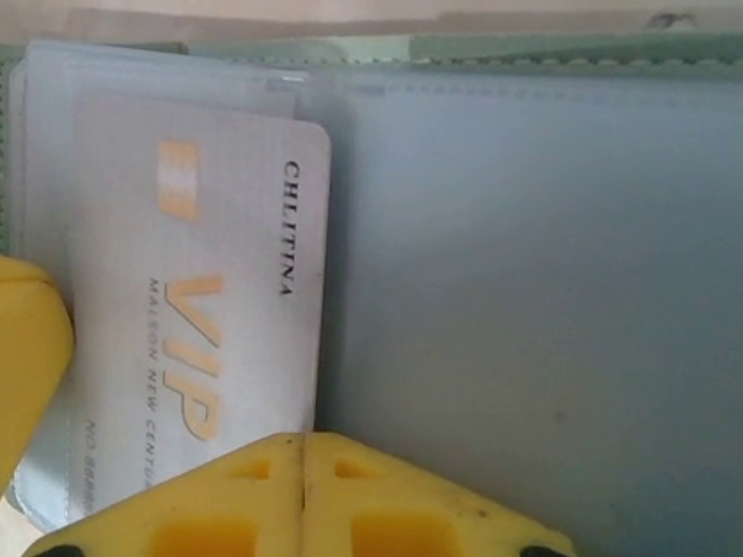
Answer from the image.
**Question:** what correction lines the end effector up with the credit card at (x=201, y=206)? horizontal and vertical
Answer in inches. Digits only. Count right and up as positive.
**Answer:** -0.6, +1.1

**Question:** If we only count the gripper's forward direction, how far is the credit card at (x=201, y=206) from the fingertips in inches? Digits only.
**Answer:** 0.8

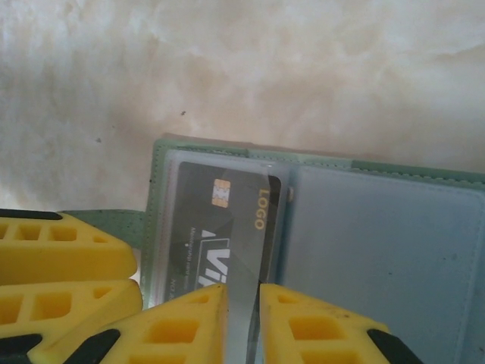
**Question:** what correction lines the end effector up with the black credit card at (x=224, y=208)? horizontal and vertical
Answer in inches. Digits only. Use signs: + is right and up.
**Answer:** -0.3, +0.4

**Question:** If we only count the gripper's forward direction, how far is the black credit card at (x=224, y=208) from the fingertips in inches? Digits only.
**Answer:** 1.6

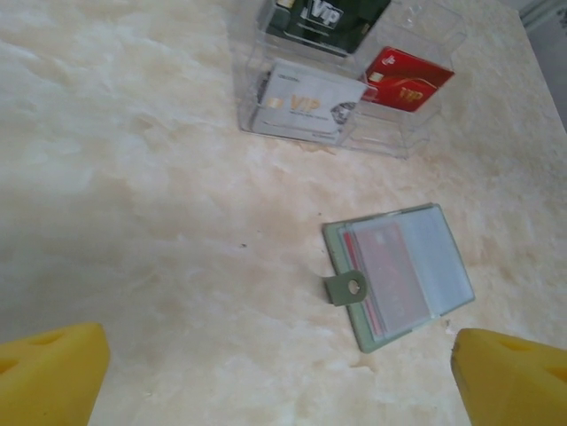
**Question:** what correction lines the end effector up with the red credit card at (x=406, y=79)? horizontal and vertical
Answer in inches. Digits only. Positive means right and up.
**Answer:** +4.5, +1.8

**Question:** If we only count the gripper's forward direction, how far is the red credit card at (x=406, y=79) from the fingertips in inches? Digits only.
**Answer:** 10.7

